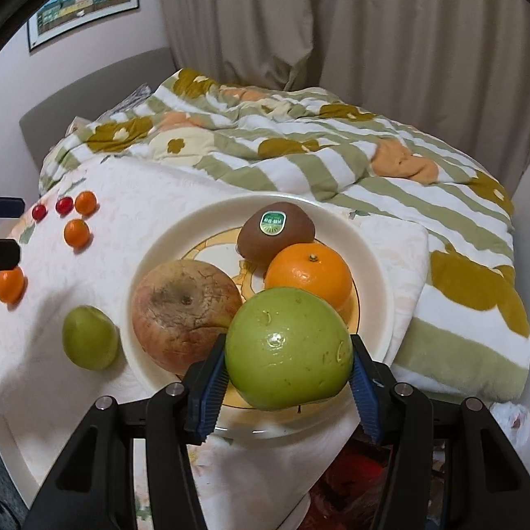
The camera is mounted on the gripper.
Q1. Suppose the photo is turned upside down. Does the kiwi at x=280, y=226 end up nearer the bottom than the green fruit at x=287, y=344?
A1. Yes.

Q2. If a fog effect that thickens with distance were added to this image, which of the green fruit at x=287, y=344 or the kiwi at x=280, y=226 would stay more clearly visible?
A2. The green fruit.

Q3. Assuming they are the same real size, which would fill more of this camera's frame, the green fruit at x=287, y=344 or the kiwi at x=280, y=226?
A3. The green fruit.

